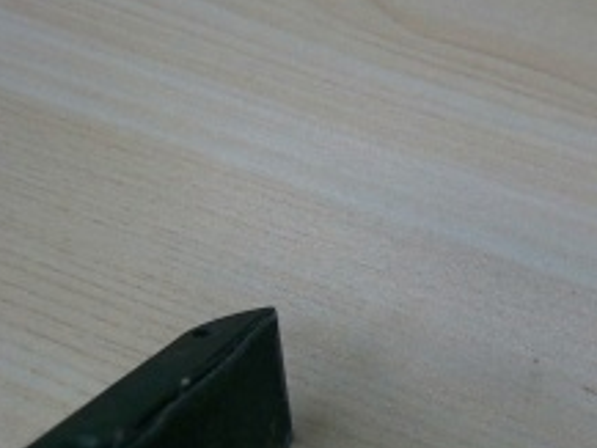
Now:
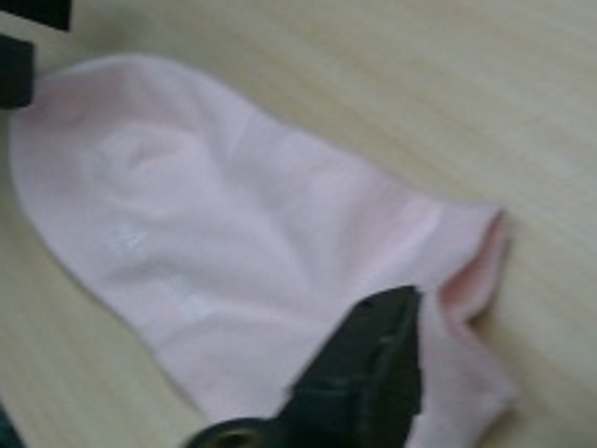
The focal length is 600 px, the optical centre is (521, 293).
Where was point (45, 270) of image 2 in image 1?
out of view
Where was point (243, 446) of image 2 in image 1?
on the gripper
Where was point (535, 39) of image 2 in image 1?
out of view
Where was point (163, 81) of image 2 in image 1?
out of view
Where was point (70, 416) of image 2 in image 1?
out of view
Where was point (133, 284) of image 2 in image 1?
out of view
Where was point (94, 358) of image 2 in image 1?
out of view
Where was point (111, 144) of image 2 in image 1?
out of view
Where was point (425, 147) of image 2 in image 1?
out of view
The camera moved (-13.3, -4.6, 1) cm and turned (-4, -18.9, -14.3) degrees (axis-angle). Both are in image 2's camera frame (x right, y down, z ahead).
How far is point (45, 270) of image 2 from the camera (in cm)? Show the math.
In image 1: out of view, so can't triangulate
Depth ≈ 18.5 cm
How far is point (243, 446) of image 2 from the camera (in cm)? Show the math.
In image 1: it moves with the camera, so can't triangulate
Depth ≈ 6.5 cm
